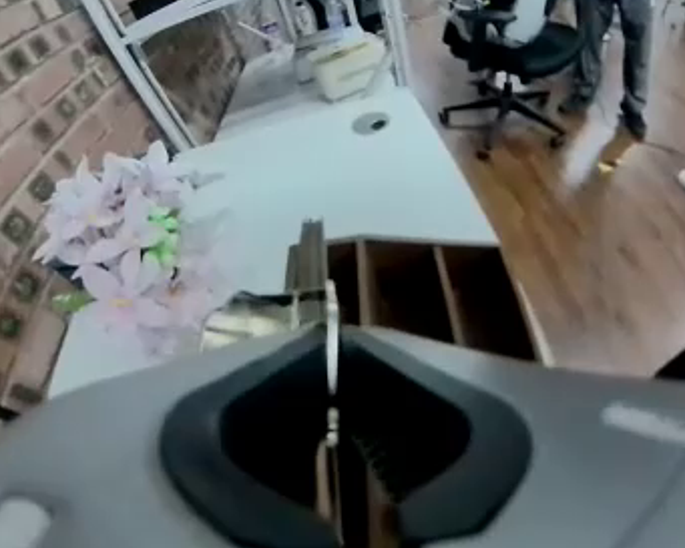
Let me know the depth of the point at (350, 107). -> ~18.8 in.
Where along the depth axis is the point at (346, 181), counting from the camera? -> ~15.6 in.
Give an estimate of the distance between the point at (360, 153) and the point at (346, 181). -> ~2.3 in.
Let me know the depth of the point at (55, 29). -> ~10.8 in.
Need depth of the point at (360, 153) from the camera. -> ~16.4 in.
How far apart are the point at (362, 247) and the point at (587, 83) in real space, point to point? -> ~78.6 in.
